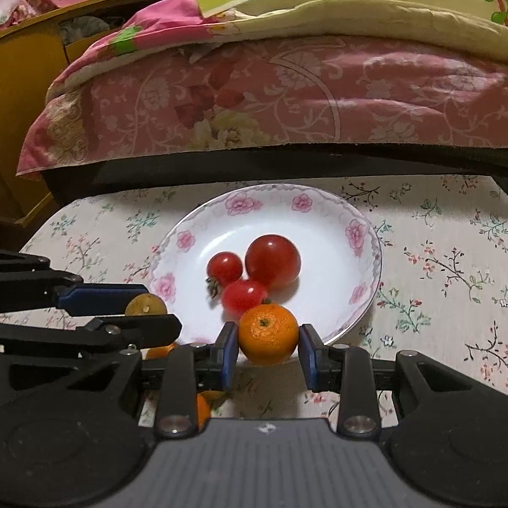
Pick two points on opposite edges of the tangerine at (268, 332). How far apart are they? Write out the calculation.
True size ≈ 3.0 cm
Endpoints: (268, 303), (268, 365)
Size in the image = 365 - 303 = 62 px
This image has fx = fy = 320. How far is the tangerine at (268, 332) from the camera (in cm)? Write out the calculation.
Depth = focal length × true size / size in the image = 320 × 3.0 / 62 = 15.5 cm
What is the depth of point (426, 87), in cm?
23.3
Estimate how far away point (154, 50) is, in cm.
28.3
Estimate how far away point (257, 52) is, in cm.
26.8
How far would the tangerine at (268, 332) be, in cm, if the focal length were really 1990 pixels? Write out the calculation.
Depth = focal length × true size / size in the image = 1990 × 3.0 / 62 = 96.3 cm
